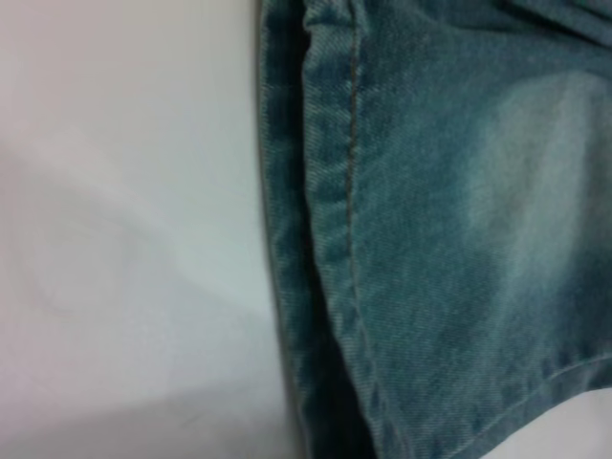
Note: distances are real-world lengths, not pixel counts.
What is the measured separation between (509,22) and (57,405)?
0.181m

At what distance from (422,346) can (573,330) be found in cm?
12.3

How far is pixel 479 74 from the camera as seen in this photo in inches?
8.02

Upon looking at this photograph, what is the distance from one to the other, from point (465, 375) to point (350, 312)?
74 millimetres

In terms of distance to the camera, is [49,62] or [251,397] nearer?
[49,62]

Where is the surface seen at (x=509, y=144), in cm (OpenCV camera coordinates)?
(8.7, -3.6, 24.3)

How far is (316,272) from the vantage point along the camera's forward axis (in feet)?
0.569

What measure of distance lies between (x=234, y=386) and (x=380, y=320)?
0.058 meters

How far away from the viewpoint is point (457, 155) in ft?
0.715

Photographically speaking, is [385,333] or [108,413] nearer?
[108,413]

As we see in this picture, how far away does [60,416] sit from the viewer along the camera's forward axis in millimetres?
128

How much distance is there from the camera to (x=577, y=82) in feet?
0.908

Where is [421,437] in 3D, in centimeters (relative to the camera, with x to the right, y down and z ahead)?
(4.4, 7.4, 21.2)

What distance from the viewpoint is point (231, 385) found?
0.159m

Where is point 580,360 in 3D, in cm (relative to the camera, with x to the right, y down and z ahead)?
(14.1, 6.4, 29.5)

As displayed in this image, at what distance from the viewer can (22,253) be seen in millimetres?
120

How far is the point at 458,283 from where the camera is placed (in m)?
0.225

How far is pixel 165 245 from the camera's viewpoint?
14.2 cm

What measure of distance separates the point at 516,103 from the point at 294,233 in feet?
0.429

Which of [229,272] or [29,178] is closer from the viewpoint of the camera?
[29,178]

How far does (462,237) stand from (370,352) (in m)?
0.063
